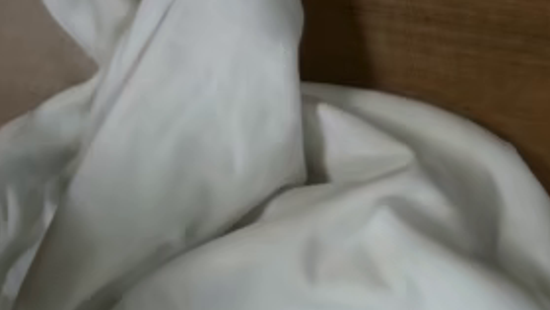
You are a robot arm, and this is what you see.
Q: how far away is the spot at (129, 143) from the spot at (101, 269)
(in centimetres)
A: roughly 5 cm
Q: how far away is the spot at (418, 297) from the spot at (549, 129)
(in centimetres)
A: roughly 9 cm
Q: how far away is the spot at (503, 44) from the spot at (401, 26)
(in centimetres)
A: roughly 4 cm
